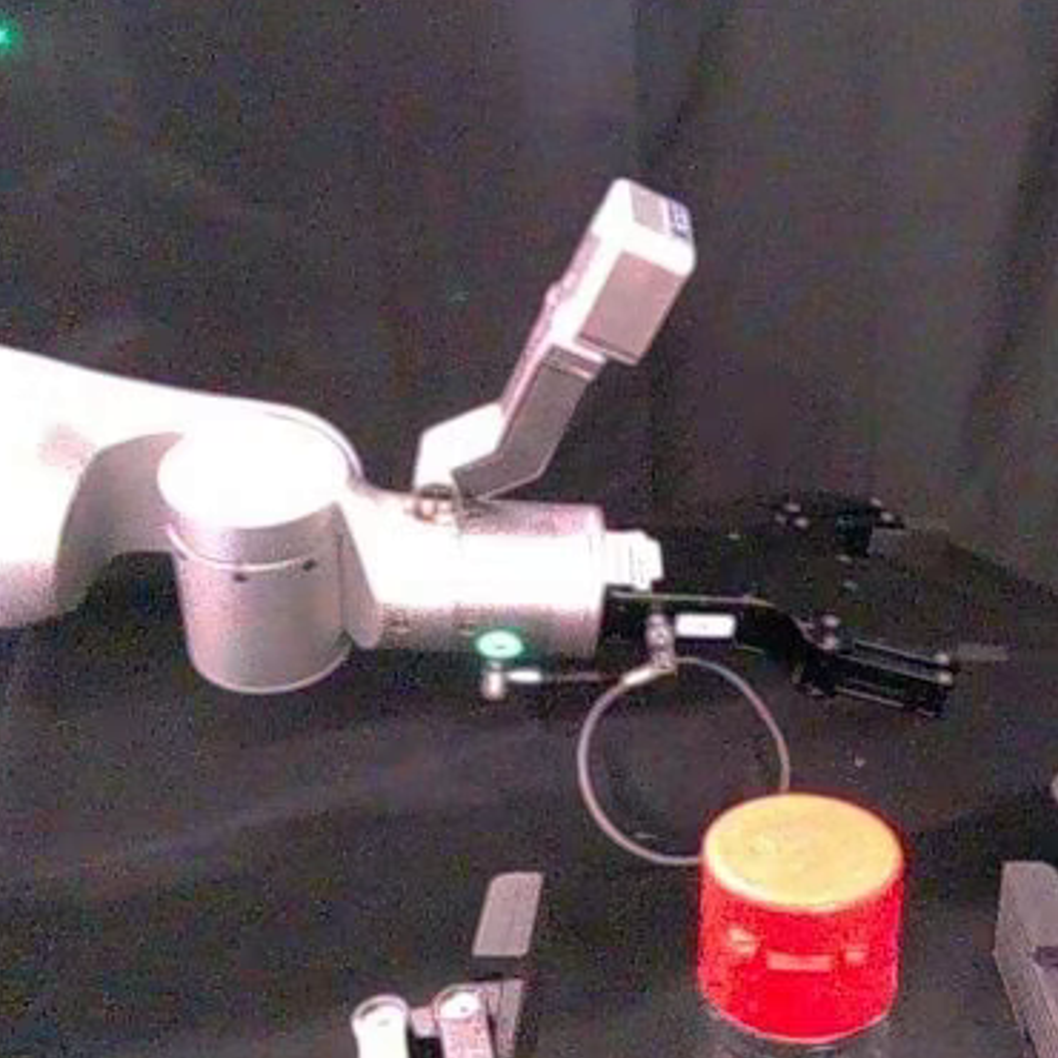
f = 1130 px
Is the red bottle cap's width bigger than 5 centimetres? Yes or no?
no
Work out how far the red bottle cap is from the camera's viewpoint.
about 15.0 centimetres
